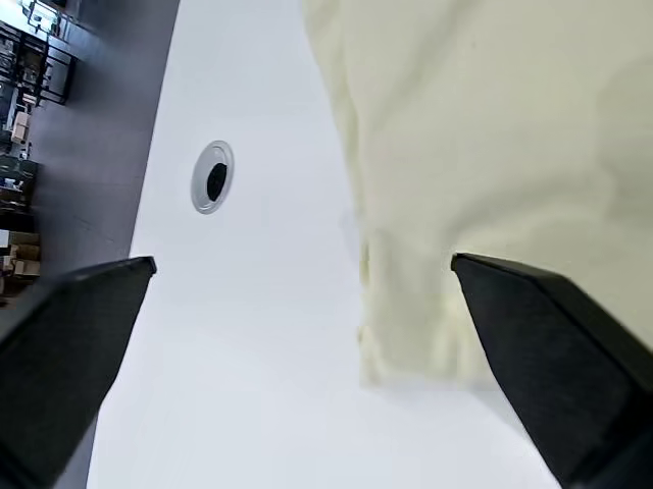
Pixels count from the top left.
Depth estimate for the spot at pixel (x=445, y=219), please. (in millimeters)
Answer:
129 millimeters.
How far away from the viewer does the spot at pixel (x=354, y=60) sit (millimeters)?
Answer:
About 186 millimeters.
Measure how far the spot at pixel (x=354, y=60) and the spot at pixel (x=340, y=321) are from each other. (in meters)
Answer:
Close to 0.155 meters.
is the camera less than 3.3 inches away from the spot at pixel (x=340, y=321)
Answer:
no
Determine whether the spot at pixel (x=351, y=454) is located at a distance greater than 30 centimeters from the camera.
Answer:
no
